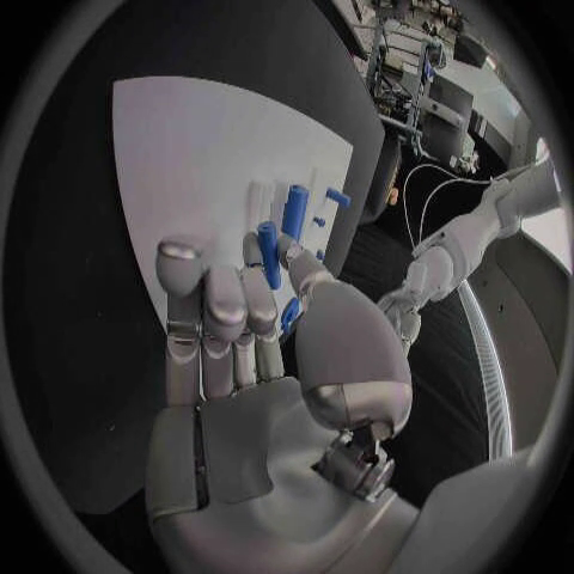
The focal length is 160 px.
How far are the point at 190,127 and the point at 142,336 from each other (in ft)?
0.484

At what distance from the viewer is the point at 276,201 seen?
0.179 m

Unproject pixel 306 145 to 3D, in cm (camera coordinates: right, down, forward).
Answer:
(3.0, -14.3, 17.1)

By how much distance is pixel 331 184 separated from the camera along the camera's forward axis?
0.894 ft

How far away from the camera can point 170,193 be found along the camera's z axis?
0.289ft

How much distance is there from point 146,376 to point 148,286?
98 millimetres

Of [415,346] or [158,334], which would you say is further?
[415,346]

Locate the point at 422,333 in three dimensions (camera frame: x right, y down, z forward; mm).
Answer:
(1271, 335, 1108)

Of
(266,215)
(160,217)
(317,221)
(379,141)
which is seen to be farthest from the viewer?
(379,141)

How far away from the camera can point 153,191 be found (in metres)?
0.078

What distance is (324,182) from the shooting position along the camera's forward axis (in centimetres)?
24.7

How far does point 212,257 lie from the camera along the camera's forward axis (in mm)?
142

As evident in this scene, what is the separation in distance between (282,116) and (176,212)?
4.86 inches

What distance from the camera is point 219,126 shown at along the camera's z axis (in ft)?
0.297

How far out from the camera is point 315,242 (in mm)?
322

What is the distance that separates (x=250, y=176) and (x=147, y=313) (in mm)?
138

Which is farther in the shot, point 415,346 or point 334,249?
point 415,346

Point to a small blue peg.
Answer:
[268, 254]
